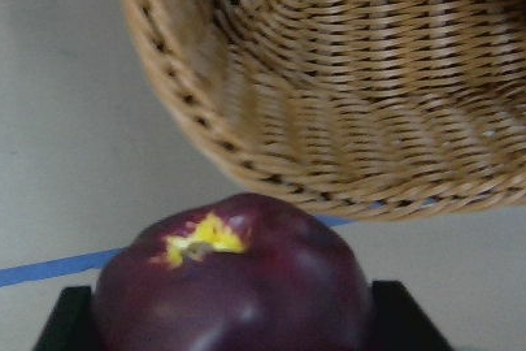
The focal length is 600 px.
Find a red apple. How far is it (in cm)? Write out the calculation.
Position in the image: (235, 302)
Edges: (94, 298), (369, 298)
Apparent size = 369 - 94 = 275 px
True size ≈ 6.5 cm
Distance = focal length × true size / apparent size = 600 × 6.5 / 275 = 14.2 cm
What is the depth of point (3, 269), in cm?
31.9
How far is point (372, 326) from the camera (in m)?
0.140
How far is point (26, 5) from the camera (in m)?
0.288
